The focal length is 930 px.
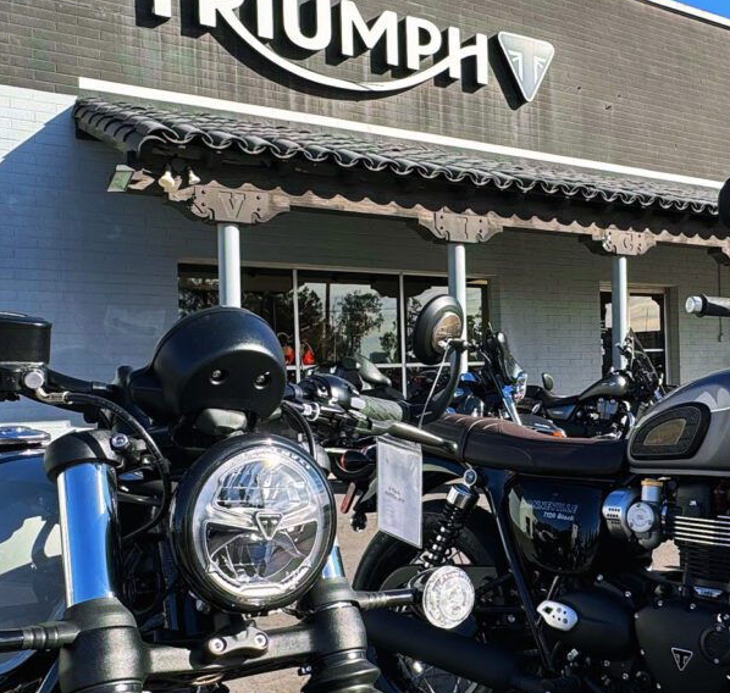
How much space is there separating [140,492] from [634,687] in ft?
5.73

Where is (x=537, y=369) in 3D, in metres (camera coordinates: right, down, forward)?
(2.28, 0.30, 12.24)

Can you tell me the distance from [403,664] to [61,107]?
7.14 metres

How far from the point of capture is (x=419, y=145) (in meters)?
11.0

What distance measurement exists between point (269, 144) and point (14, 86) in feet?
8.85

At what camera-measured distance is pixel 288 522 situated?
4.26 feet

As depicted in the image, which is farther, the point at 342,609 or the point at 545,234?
the point at 545,234

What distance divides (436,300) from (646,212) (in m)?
8.66

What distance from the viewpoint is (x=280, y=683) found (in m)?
4.03

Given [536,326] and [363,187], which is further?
[536,326]

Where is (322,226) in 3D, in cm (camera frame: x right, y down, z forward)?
(-47, -135, 1054)

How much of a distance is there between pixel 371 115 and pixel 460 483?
8321 mm

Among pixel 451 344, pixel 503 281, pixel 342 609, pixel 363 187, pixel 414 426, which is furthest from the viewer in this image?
pixel 503 281

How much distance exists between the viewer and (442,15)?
11519 mm

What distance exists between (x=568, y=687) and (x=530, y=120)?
34.5ft

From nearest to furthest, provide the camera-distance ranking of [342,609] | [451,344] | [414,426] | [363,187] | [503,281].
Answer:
1. [342,609]
2. [414,426]
3. [451,344]
4. [363,187]
5. [503,281]

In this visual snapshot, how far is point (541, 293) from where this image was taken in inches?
486

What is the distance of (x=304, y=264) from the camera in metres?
10.5

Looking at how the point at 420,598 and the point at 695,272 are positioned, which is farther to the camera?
the point at 695,272

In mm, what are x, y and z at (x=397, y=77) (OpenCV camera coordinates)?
(385, -3175, 11114)

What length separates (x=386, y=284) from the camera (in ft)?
37.1

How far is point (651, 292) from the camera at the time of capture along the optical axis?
1405cm

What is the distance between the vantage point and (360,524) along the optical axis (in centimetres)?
301
